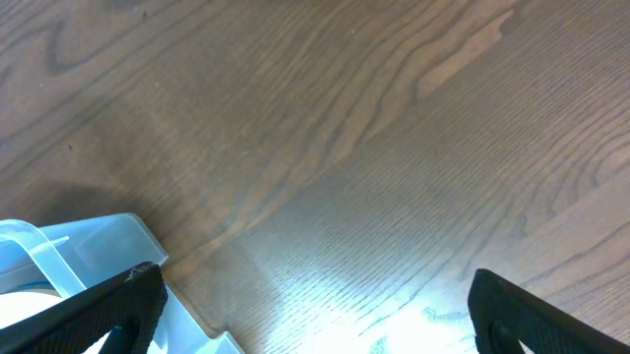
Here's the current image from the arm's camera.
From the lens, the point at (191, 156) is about 0.331 meters away.
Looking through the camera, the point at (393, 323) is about 0.338 meters away.
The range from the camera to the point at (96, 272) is 0.250 meters.
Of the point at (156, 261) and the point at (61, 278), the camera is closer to the point at (61, 278).
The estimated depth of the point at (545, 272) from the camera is 0.327 meters.
